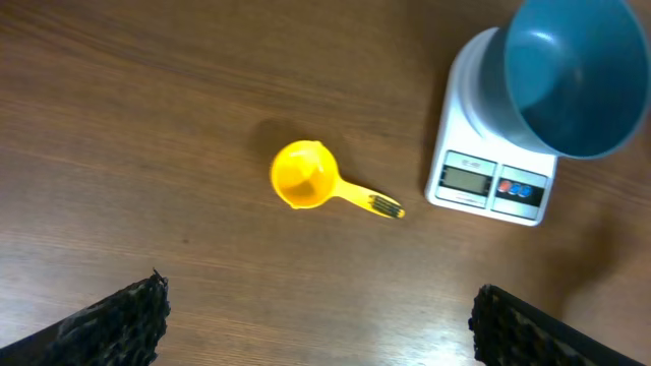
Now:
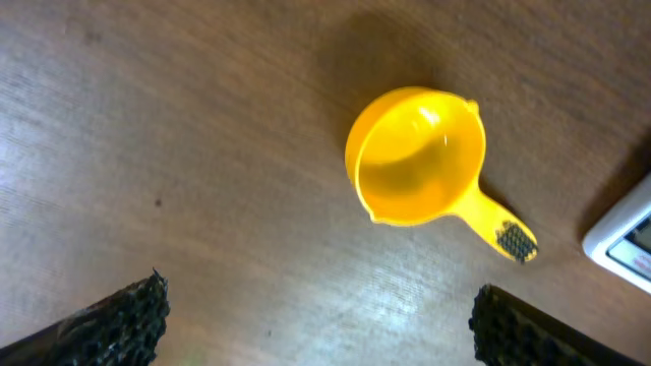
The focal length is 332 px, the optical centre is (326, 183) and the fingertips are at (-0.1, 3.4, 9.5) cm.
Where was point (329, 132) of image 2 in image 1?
[264, 178]
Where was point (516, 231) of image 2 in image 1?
[380, 199]
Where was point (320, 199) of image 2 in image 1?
[270, 214]
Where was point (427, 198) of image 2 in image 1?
[320, 192]
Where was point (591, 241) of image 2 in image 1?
[427, 194]
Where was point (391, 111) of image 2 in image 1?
[280, 154]
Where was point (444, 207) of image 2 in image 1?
[328, 193]
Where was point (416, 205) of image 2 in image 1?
[316, 198]
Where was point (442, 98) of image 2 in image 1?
[300, 143]
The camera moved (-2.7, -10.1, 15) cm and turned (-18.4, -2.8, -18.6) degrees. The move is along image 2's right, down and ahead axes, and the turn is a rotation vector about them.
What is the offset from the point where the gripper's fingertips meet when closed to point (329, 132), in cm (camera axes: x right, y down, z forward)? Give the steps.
Match in image 1: (264, 178)
Lens distortion: small
Without the rotation = (264, 178) rotated by (18.4, 2.8, 18.6) degrees = (300, 51)
Disparity in y = 51 - 132 = -81 px
Pixels from centre = 51 - 183 = -132 px
Depth = (focal length * move down - pixels from centre * move ahead) / disparity = (332 * (-10.1) - (-132) * 15) / (-81) = (-3353.2 - (-1980)) / (-81) = -1373.2 / (-81) = 17.0 cm
Right of the camera = (x - centre x) * depth / focal length = (329 - 326) * 17.0 / 332 = 0.2 cm
Down from the camera = (y - centre y) * depth / focal length = (132 - 183) * 17.0 / 332 = -2.6 cm
Offset = (right, down, depth) - fingertips = (0.2, -2.6, 17.0) - (-0.1, 3.4, 9.5) = (0.3, -6.0, 7.5) cm
If I closed now, would that point be between the fingertips? no
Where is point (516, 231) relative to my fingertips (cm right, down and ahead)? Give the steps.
Match in image 1: (380, 199)
Lens distortion: small
Without the rotation = (380, 199) rotated by (18.4, 2.8, 18.6) degrees = (408, 112)
Disparity in y = 112 - 231 = -119 px
Pixels from centre = 112 - 183 = -71 px
Depth = (focal length * move down - pixels from centre * move ahead) / disparity = (332 * (-10.1) - (-71) * 15) / (-119) = (-3353.2 - (-1065)) / (-119) = -2288.2 / (-119) = 19.2 cm
Right of the camera = (x - centre x) * depth / focal length = (516 - 326) * 19.2 / 332 = 11.0 cm
Down from the camera = (y - centre y) * depth / focal length = (231 - 183) * 19.2 / 332 = 2.8 cm
Offset = (right, down, depth) - fingertips = (11.0, 2.8, 19.2) - (-0.1, 3.4, 9.5) = (11.1, -0.6, 9.7) cm
If I closed now, would that point be between the fingertips? no
